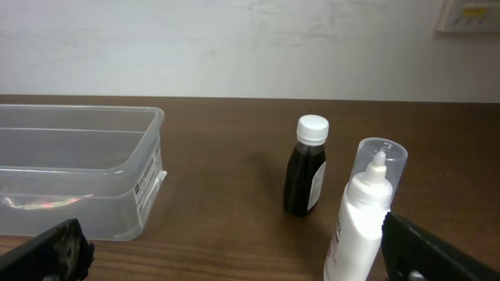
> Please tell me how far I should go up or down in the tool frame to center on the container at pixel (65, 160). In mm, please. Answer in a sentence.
The TCP, moving up or down in the gripper's frame to center on the container at pixel (65, 160), needs to go 139 mm down.
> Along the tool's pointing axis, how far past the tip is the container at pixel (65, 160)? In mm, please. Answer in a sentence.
Counting only the direction the gripper points, the container at pixel (65, 160) is ahead of the jaw tips by 281 mm.
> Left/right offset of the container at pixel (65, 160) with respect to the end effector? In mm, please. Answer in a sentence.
The left/right displacement of the container at pixel (65, 160) relative to the tool tip is 225 mm to the left.
